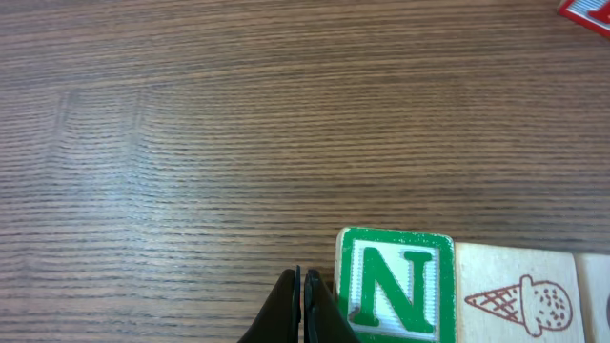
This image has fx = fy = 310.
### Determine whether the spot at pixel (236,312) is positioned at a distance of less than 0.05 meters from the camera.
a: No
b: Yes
a: No

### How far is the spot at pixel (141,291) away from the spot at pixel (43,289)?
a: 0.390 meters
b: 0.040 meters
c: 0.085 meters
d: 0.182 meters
b: 0.040 meters

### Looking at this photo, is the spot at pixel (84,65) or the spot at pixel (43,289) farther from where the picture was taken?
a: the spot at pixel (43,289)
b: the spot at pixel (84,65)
b: the spot at pixel (84,65)

